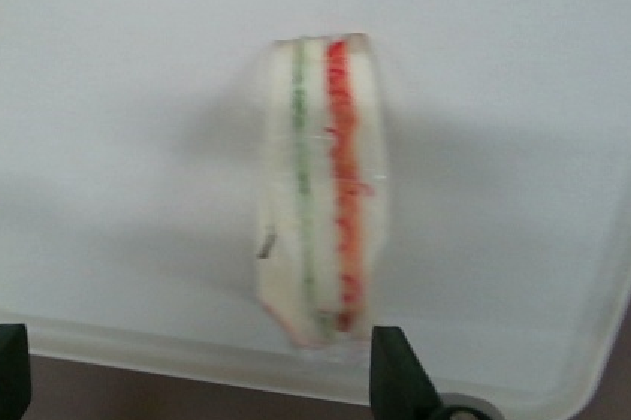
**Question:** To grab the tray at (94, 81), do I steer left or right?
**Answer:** Left.

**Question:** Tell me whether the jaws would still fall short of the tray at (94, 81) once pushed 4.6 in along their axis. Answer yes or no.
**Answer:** Yes.

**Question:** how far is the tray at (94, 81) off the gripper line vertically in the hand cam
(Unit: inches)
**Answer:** Up: 2.5 in.

